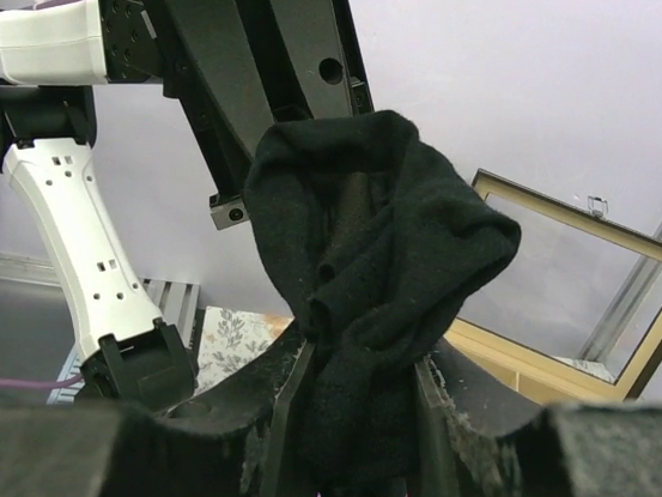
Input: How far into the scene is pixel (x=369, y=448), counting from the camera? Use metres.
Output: 0.104 metres
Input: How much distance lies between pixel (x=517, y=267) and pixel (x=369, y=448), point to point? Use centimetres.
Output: 78.8 centimetres
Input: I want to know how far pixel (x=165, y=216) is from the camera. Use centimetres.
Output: 73.5 centimetres
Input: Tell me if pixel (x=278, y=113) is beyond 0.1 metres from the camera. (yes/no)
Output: yes
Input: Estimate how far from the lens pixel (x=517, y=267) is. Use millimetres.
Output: 833 millimetres
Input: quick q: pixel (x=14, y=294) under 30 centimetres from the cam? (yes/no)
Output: no
